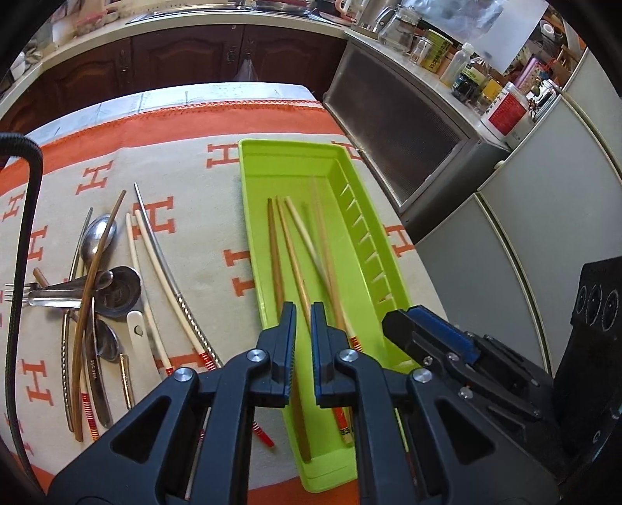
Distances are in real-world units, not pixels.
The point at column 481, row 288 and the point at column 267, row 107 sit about 59 cm from each other.
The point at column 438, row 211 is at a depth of 60 cm.
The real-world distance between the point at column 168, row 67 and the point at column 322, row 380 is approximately 89 cm.
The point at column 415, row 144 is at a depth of 56 cm.
